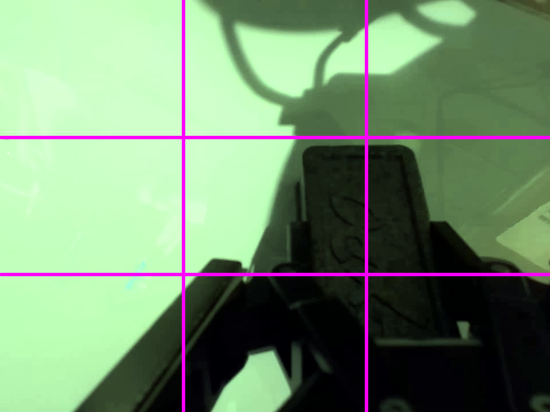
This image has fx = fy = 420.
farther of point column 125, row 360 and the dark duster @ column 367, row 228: The dark duster @ column 367, row 228
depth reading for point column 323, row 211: 6.3 inches
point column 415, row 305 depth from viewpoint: 5.5 inches
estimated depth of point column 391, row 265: 5.8 inches
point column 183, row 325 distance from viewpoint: 3.9 inches
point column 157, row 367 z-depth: 3.4 inches
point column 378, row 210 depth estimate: 6.3 inches
